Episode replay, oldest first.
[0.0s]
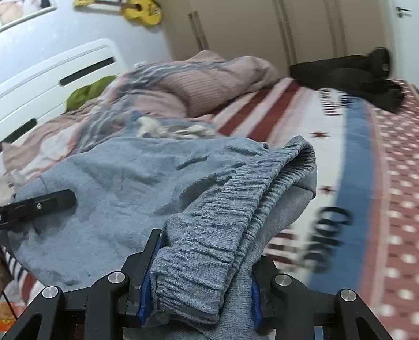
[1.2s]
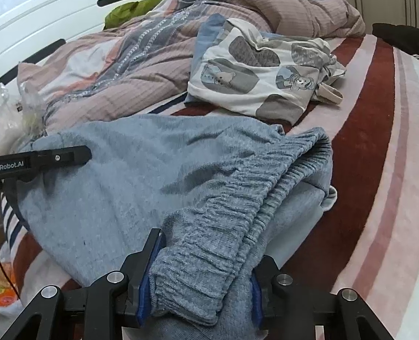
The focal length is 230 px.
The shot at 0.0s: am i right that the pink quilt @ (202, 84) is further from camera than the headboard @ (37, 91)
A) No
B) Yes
A
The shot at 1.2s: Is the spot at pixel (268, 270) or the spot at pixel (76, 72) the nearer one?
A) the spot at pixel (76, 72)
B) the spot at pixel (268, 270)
B
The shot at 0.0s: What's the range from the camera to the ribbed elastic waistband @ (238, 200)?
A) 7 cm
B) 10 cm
B
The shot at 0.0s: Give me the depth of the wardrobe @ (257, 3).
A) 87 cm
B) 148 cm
B
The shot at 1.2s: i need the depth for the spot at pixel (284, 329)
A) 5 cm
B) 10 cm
A
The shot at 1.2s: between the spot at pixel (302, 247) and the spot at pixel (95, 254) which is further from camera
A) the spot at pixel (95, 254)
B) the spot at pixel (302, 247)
B
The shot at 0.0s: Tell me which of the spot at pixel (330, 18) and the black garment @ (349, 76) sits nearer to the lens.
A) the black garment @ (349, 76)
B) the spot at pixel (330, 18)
A
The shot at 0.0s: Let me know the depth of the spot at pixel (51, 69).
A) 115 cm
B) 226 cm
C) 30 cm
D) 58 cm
A
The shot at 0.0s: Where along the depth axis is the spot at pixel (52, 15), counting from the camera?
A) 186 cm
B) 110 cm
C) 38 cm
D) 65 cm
B
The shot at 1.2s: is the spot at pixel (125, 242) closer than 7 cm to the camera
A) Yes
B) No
B
